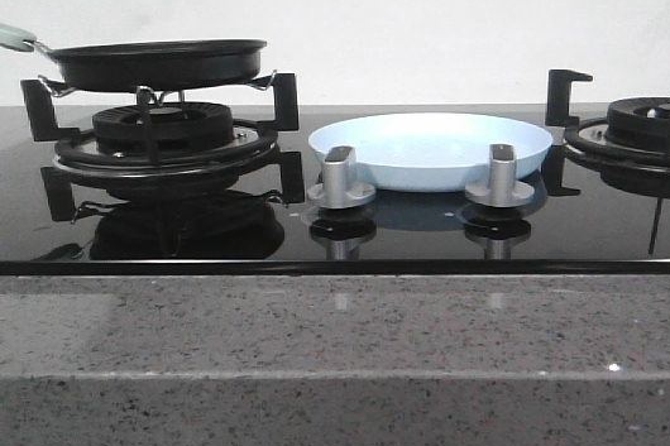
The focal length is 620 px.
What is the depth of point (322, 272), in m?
0.317
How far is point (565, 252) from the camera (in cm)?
85.2
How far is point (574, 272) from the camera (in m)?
0.312
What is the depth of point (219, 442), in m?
0.248
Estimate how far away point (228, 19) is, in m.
0.758
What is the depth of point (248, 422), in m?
0.243
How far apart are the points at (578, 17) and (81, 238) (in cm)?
72.0
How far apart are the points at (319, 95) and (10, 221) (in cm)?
47.1
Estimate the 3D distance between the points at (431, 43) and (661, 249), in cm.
41.7
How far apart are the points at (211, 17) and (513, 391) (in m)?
0.690
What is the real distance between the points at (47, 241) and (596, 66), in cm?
77.2
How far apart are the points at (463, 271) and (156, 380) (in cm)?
15.2
